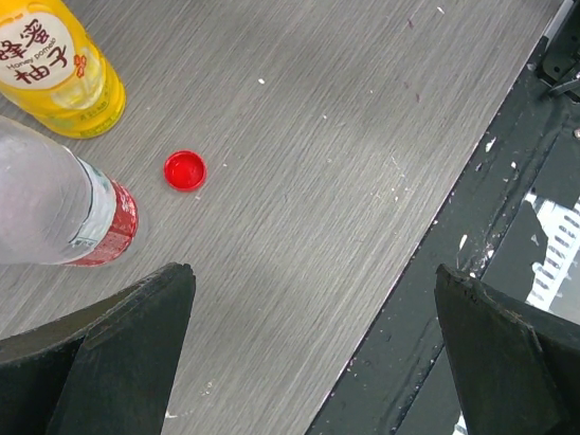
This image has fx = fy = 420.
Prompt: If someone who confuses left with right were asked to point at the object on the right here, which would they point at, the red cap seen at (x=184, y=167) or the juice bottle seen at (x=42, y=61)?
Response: the juice bottle

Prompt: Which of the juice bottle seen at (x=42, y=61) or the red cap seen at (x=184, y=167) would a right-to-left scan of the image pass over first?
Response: the red cap

